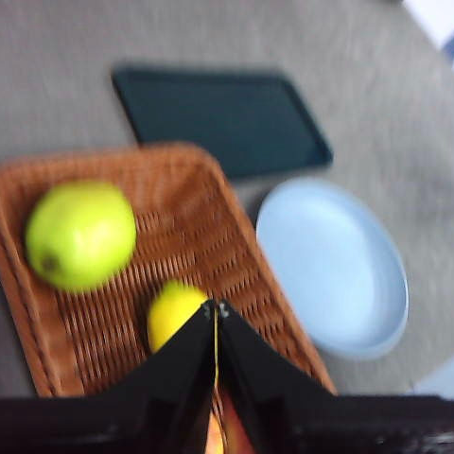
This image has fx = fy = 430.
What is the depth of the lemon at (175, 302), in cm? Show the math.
Real size ≈ 4.7 cm
Edges: (148, 332), (191, 286)
Apparent size = √((191 - 148)² + (332 - 286)²) = 63 px
Distance = focal length × real size / apparent size = 430 × 4.7 / 63 = 32.1 cm
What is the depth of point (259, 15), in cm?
68.3
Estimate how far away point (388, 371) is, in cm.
46.5
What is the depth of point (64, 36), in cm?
47.3
